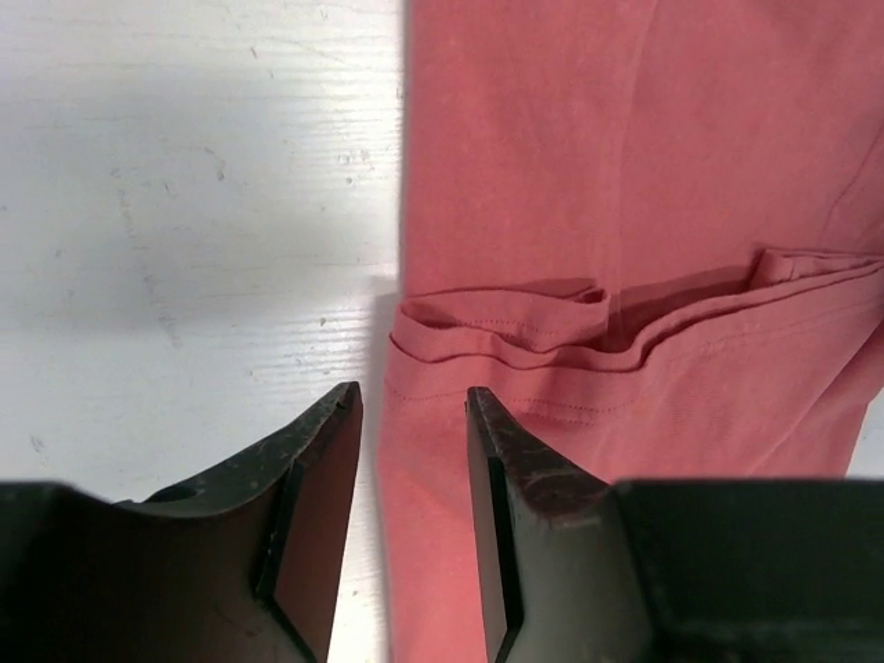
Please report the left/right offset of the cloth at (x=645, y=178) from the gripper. right: 9.3 cm
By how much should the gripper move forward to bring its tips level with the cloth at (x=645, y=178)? 11.1 cm
